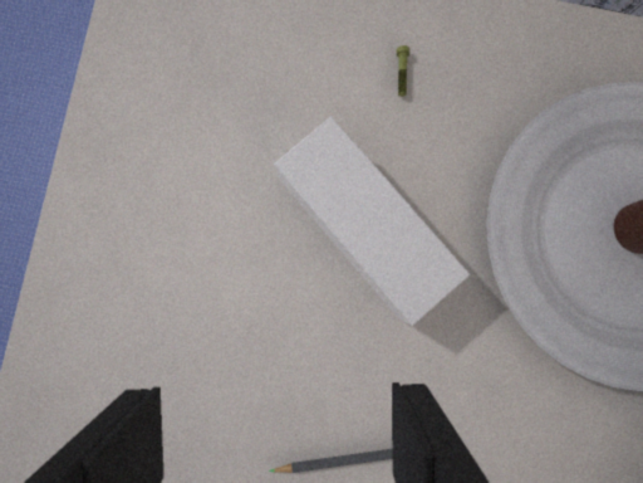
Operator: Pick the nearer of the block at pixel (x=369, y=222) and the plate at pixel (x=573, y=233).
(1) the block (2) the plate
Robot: (1) the block
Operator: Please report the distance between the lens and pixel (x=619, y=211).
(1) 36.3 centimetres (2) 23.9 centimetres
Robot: (1) 36.3 centimetres
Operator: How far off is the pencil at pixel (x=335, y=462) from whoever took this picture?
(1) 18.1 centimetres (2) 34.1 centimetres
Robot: (2) 34.1 centimetres
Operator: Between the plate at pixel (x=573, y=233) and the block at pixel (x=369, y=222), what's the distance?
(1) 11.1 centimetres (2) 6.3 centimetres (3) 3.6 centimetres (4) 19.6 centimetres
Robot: (4) 19.6 centimetres
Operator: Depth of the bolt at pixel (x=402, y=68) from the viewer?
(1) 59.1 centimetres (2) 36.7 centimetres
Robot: (2) 36.7 centimetres
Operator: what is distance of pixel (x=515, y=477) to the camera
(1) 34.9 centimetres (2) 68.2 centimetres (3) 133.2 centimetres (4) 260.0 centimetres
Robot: (1) 34.9 centimetres
